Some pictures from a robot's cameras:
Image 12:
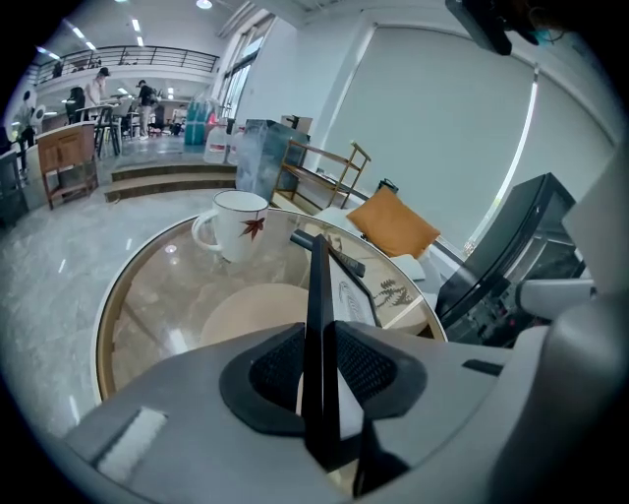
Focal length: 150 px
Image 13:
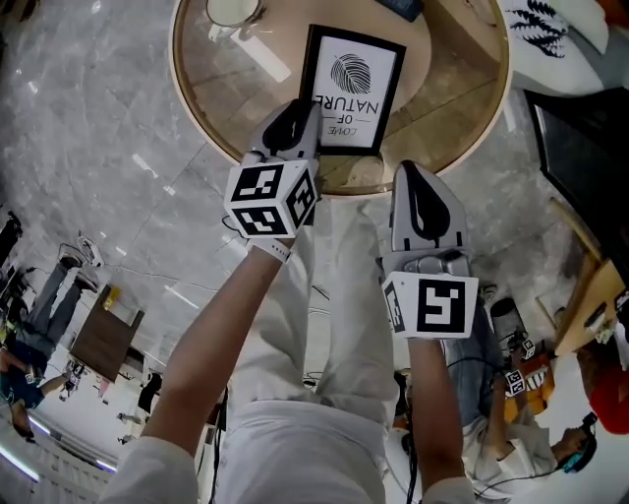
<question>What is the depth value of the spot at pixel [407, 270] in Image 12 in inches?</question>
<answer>29.3 inches.</answer>
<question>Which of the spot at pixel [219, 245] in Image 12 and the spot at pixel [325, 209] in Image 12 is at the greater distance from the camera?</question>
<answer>The spot at pixel [325, 209] in Image 12.</answer>
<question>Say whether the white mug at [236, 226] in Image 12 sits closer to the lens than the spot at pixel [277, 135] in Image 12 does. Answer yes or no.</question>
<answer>Yes.</answer>
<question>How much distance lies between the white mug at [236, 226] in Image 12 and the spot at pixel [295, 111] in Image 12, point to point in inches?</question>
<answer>77.6 inches.</answer>
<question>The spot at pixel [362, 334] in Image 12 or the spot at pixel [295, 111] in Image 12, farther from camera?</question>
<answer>The spot at pixel [295, 111] in Image 12.</answer>
